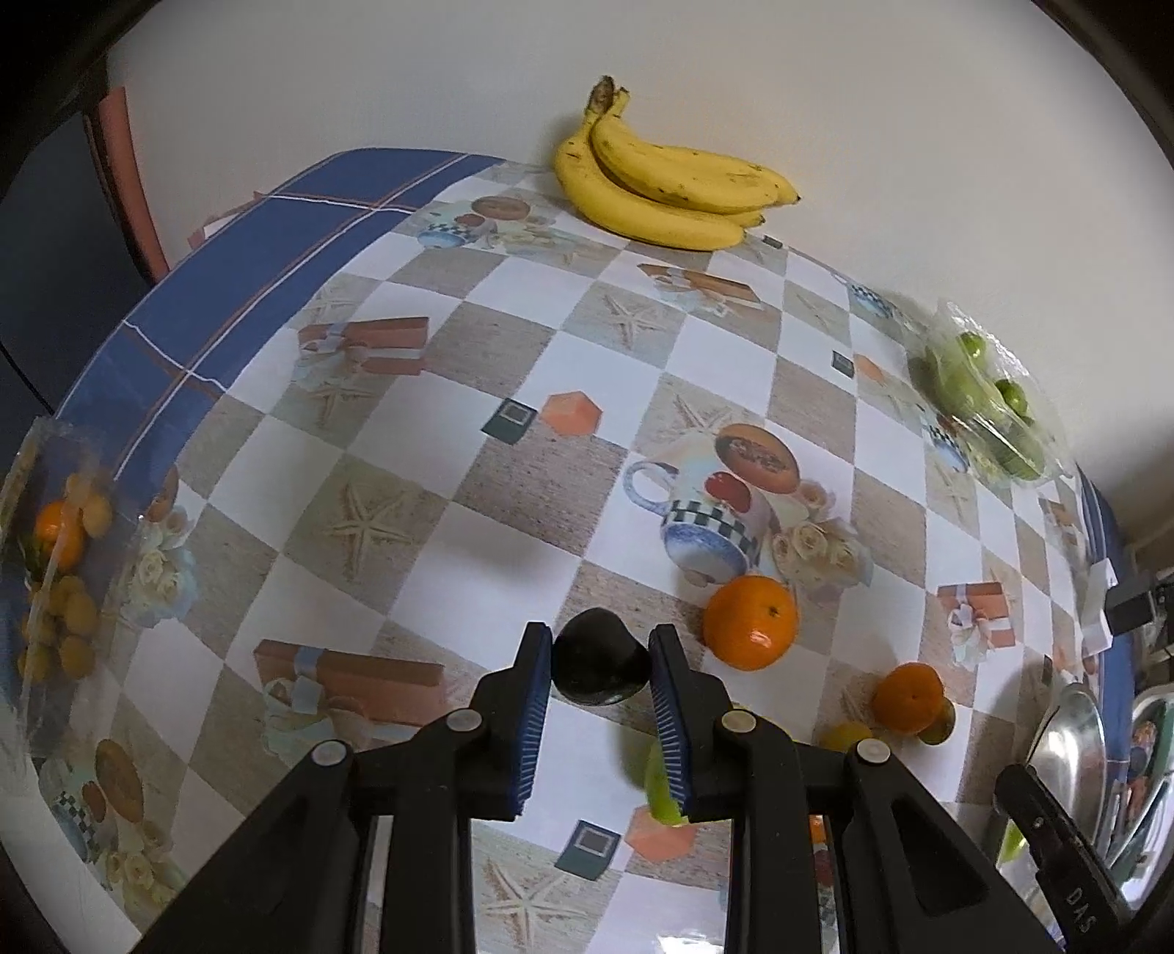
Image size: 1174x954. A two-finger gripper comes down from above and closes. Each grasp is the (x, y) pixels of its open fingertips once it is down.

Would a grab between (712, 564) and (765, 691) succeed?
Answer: Yes

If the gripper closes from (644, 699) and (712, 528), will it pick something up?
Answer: No

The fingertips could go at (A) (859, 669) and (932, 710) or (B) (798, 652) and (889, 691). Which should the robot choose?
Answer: A

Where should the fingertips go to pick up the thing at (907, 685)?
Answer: [[893, 648], [896, 757]]

